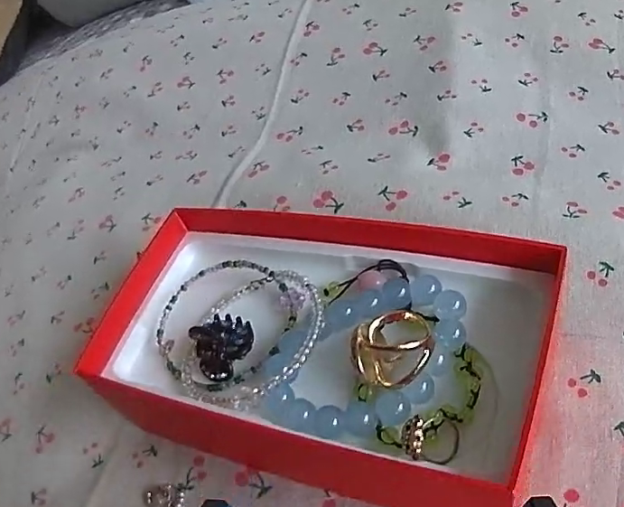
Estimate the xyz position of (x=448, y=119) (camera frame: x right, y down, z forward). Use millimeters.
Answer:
(79, -82, 320)

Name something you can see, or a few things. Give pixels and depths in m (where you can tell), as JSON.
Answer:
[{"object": "blue bead bracelet", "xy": [377, 310]}, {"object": "red box", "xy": [287, 445], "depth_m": 0.174}, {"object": "small gold ring", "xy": [165, 500]}]

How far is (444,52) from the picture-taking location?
1.148ft

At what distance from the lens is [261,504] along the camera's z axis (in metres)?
0.21

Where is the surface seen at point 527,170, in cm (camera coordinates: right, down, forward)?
(11.6, -4.9, 28.7)

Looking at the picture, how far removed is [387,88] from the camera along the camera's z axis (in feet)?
1.18

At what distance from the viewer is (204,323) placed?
0.23m

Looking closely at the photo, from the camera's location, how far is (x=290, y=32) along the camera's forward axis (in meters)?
0.42

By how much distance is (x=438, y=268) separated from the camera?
0.21 meters

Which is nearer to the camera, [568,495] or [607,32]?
[568,495]

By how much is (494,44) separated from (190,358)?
28.1 cm

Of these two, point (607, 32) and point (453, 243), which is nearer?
point (453, 243)

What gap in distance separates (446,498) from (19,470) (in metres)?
0.22

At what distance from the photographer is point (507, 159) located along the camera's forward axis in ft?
0.97

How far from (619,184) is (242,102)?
265 millimetres

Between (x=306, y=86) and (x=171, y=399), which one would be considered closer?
(x=171, y=399)

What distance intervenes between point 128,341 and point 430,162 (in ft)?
0.61

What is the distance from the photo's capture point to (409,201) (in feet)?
0.92
